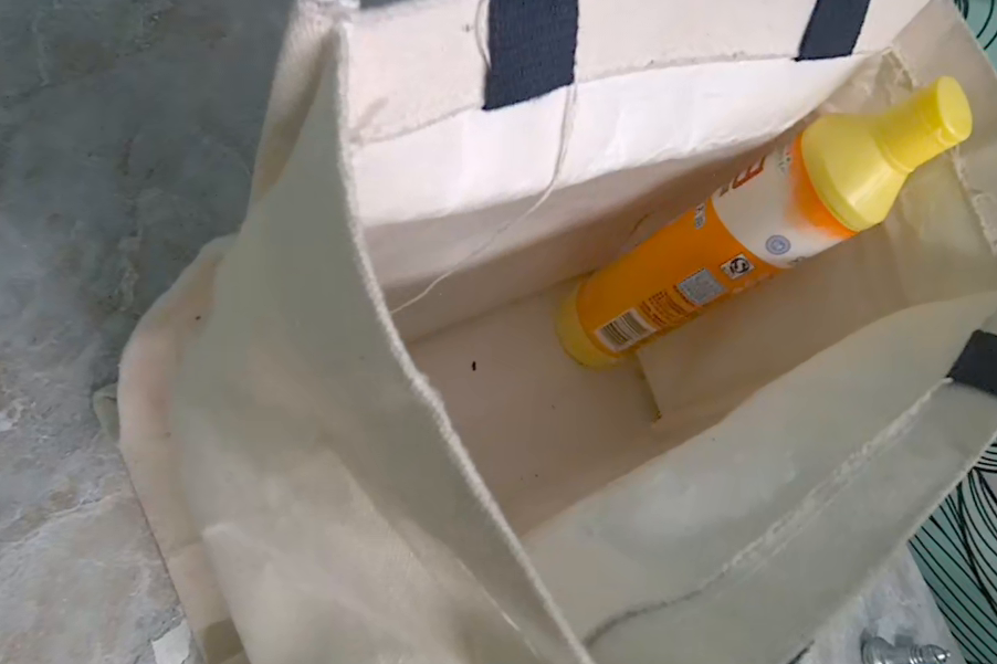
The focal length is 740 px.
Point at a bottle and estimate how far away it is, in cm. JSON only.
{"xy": [820, 185], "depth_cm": 33.6}
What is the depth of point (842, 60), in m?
0.310
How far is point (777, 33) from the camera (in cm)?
26.6
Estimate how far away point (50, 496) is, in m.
0.300
